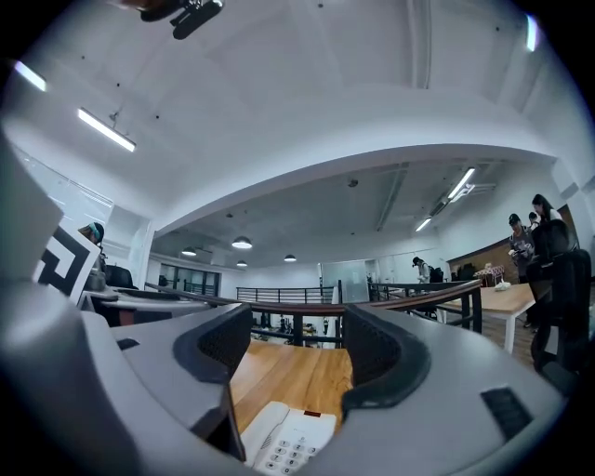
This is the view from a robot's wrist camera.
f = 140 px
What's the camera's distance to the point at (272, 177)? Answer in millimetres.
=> 1375
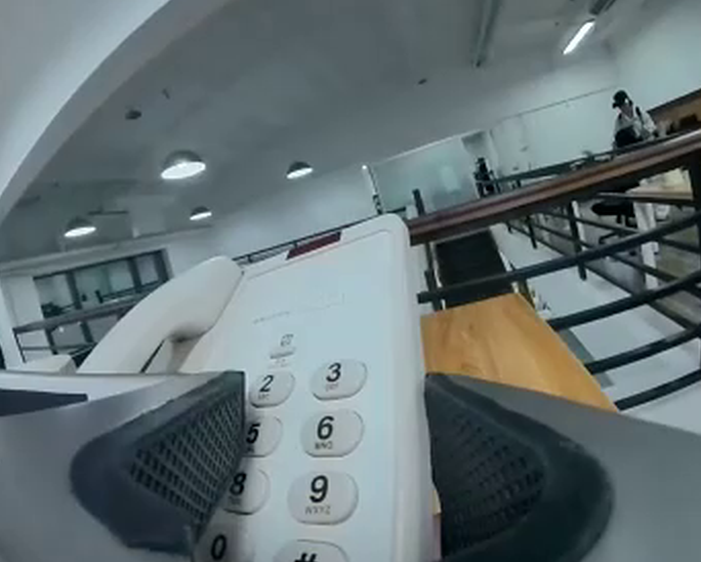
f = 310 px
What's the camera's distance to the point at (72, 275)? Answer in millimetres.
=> 5139
